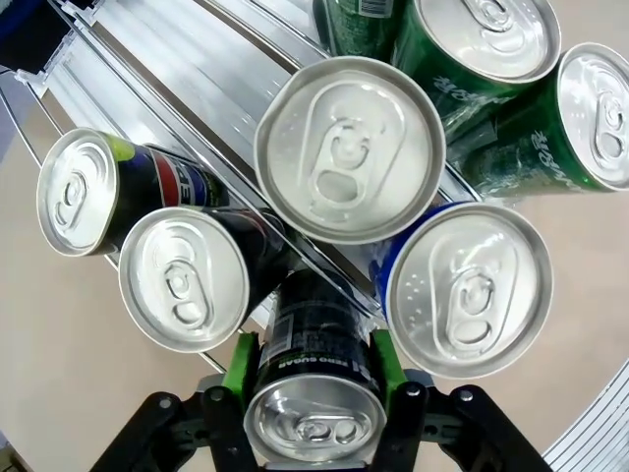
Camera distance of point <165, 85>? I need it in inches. 9.2 in
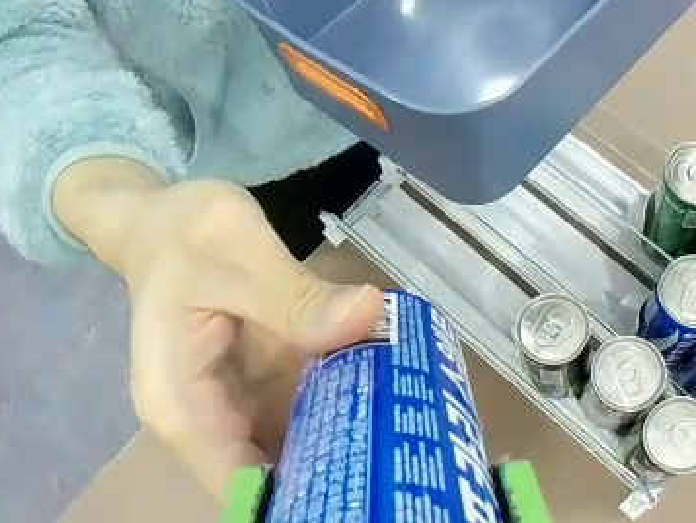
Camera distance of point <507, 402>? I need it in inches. 22.4 in
